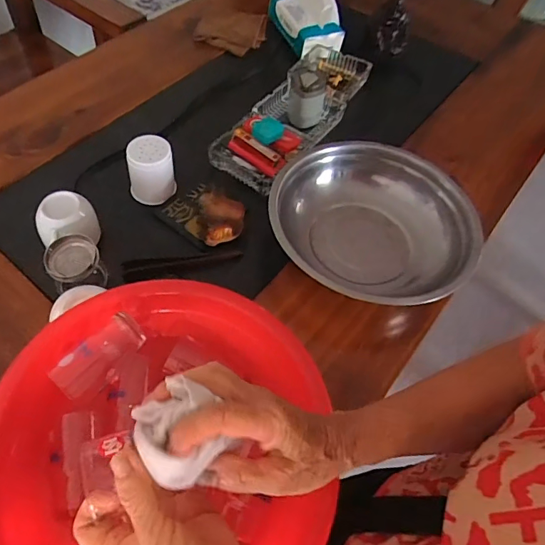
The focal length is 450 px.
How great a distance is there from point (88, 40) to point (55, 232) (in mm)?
934

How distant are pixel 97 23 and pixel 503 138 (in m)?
0.931

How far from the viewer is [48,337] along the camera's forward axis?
0.430 m

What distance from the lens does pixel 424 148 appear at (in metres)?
0.733

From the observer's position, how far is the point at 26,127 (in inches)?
26.68

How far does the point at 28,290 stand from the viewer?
1.791ft

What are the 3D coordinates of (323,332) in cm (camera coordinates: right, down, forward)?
(6.2, 7.4, 58.3)

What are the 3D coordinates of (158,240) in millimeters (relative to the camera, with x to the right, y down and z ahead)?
(-159, -44, 604)

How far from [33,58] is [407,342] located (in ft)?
4.599

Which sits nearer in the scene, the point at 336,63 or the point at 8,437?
the point at 8,437

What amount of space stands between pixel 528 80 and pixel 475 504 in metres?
0.853

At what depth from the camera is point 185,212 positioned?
2.095 feet

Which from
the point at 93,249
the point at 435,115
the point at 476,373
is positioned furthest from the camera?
the point at 435,115

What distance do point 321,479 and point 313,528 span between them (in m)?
0.085

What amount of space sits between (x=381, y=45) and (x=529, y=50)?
0.277 metres

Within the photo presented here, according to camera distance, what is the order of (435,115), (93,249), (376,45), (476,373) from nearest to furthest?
(476,373) < (93,249) < (435,115) < (376,45)

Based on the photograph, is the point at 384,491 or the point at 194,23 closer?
the point at 384,491

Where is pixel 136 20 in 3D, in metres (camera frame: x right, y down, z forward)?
(-0.326, -0.605, 1.015)

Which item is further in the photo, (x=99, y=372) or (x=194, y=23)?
(x=194, y=23)

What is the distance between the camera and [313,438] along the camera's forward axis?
31.5 centimetres

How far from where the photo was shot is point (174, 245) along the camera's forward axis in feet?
1.983

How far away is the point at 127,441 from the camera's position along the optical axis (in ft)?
0.988

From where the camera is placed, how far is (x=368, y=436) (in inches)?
13.21
